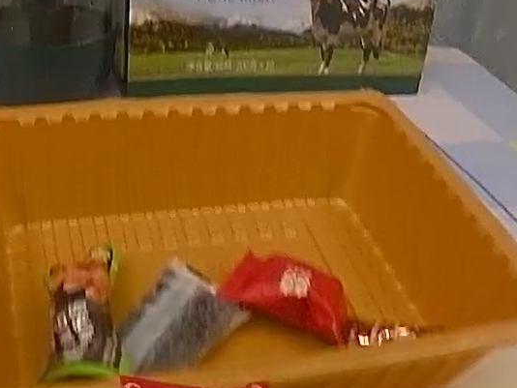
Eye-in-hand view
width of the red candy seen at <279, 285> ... 3.2 cm.
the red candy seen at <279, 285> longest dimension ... 6.3 cm.
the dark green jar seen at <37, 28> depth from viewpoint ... 50.8 cm.
